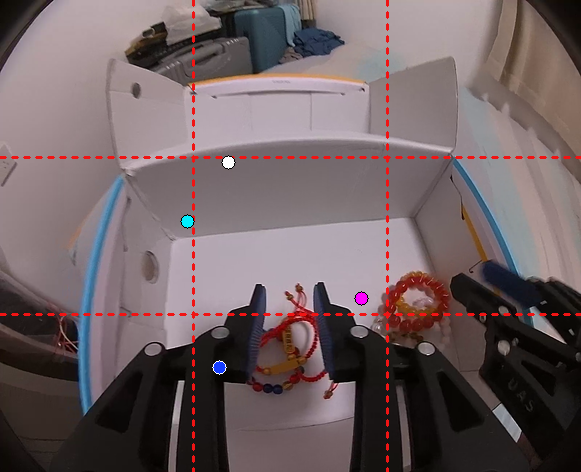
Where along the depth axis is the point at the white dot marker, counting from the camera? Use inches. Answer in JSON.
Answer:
{"value_in": 7.0}
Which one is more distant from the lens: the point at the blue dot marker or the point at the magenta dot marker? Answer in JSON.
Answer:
{"value": "point at the magenta dot marker"}
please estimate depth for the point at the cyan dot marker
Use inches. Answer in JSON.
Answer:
{"value_in": 9.3}
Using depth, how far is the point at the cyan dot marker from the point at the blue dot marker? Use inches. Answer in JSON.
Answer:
{"value_in": 8.0}
